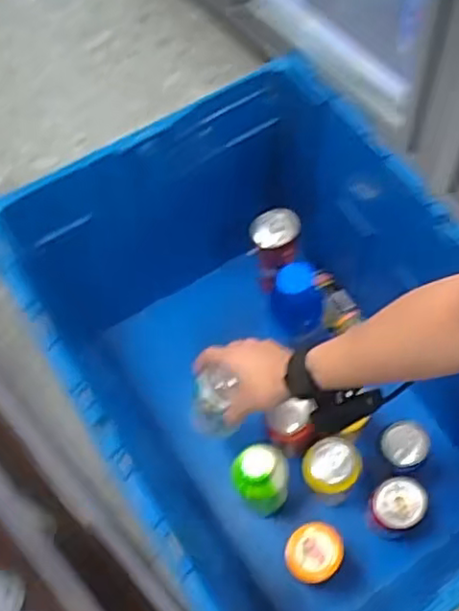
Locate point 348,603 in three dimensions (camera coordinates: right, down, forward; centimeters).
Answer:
(14.5, 36.5, 74.8)

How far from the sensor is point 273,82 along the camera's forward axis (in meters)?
0.776

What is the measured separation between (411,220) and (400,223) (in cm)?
1.8

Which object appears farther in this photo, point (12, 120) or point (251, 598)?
point (12, 120)

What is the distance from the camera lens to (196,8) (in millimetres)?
1847

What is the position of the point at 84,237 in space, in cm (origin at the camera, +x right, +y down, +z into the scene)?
(-17.1, -7.8, 82.4)

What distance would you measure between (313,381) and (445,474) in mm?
328

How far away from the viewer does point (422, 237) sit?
71.0cm

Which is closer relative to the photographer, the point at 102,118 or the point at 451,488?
the point at 451,488

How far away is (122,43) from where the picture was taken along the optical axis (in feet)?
5.758

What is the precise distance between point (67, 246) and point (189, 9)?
132.3 centimetres

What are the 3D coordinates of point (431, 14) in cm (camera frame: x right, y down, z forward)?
(32.3, -45.3, 104.5)

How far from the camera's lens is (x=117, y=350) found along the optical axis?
3.086 feet

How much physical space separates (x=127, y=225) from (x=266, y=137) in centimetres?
20.6

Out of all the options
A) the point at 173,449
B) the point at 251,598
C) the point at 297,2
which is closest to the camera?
the point at 251,598

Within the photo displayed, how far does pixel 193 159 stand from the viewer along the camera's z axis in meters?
0.823

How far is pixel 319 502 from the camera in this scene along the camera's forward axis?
809 mm

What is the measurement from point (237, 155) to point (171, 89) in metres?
1.003

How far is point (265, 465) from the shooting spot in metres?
0.688

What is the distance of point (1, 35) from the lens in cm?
187.3

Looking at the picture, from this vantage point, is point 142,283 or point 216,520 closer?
point 216,520

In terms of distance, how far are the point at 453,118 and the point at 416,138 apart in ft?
0.261

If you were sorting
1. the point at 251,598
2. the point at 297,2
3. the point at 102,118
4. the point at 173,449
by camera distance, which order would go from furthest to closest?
the point at 102,118 → the point at 297,2 → the point at 173,449 → the point at 251,598
